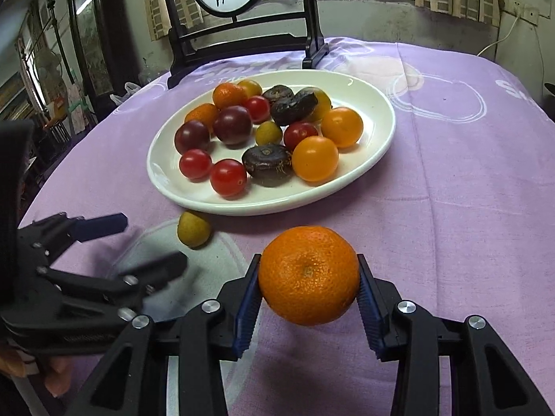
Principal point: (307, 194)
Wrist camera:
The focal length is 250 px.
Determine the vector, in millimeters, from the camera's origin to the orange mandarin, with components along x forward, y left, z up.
(93, 1, -31)
